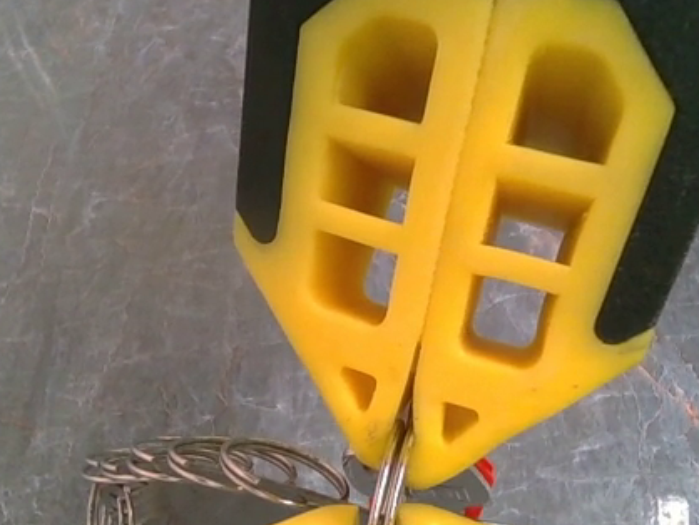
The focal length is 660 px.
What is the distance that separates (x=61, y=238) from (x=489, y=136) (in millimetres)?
332

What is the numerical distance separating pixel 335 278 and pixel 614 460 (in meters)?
0.225

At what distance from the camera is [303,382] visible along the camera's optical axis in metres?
0.293

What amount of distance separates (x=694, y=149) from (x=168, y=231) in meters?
0.322

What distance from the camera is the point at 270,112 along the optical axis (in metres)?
0.075

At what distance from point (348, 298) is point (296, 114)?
2.5 cm

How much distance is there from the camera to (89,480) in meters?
0.259

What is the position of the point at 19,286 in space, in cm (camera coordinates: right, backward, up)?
(-16.6, -33.4, -1.2)

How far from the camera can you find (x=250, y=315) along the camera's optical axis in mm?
318

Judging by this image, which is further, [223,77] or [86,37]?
[86,37]

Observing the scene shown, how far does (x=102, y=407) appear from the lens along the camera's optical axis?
288 mm

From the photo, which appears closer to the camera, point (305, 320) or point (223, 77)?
point (305, 320)

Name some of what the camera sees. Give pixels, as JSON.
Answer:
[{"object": "red tag", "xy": [485, 470]}]

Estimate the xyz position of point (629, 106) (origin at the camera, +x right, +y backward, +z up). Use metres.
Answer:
(0.027, -0.063, 0.015)

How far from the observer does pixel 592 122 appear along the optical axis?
0.072 meters

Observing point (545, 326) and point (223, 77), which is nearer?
point (545, 326)

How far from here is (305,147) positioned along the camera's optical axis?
75 millimetres

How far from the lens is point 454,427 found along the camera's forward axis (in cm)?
8.3
